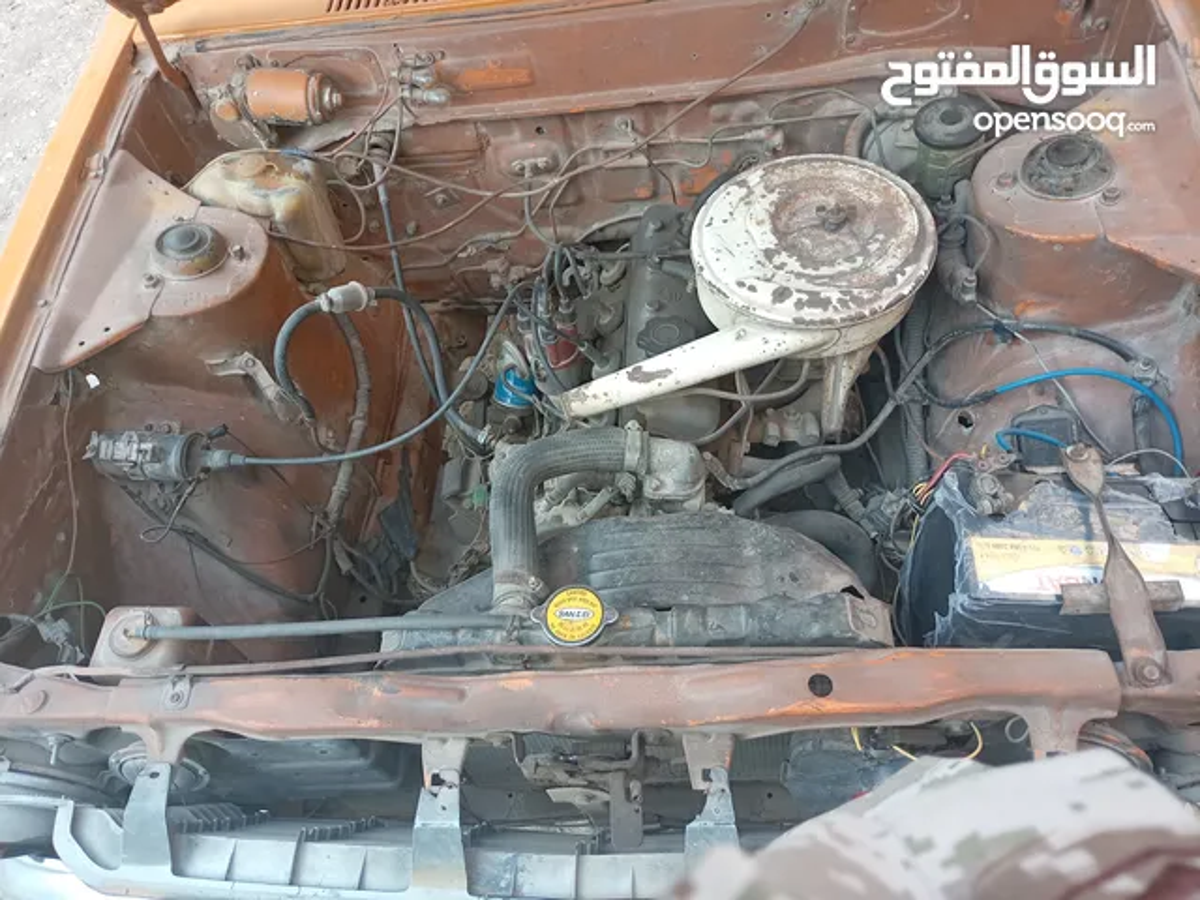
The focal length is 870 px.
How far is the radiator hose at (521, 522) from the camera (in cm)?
85.7
